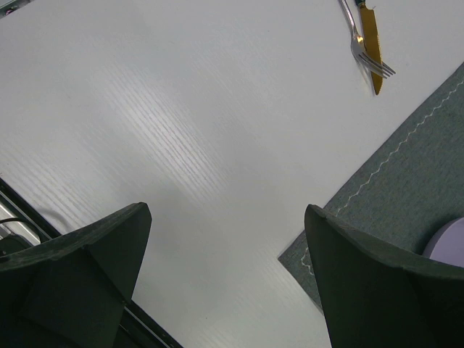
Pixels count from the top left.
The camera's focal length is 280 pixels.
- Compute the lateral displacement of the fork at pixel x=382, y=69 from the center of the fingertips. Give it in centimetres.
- Right: 19.0 cm
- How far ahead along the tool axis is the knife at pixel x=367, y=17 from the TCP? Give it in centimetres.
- 30.1 cm
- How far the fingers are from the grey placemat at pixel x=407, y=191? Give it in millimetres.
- 352 mm
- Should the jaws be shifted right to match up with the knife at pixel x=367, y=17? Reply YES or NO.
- YES
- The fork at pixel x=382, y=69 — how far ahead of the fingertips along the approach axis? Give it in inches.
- 10.0 in
